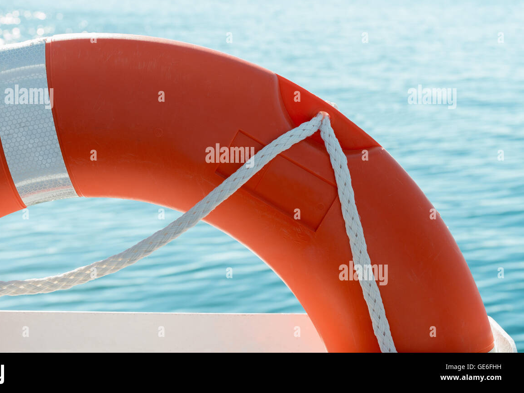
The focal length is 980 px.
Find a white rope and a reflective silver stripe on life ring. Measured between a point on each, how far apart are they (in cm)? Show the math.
White rope: at (357, 236), depth ≈ 86.8 cm
Reflective silver stripe on life ring: at (29, 122), depth ≈ 88.3 cm
Difference across the image ≈ 31.1 cm
Depth difference = 88.3 − 86.8 = 1.5 cm
Total distance = √(difference across the image² + depth difference²) = √(31.1² + 1.5²) = 31.1 cm
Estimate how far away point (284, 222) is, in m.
0.886
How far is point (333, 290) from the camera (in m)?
0.883
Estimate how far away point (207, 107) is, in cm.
88.4
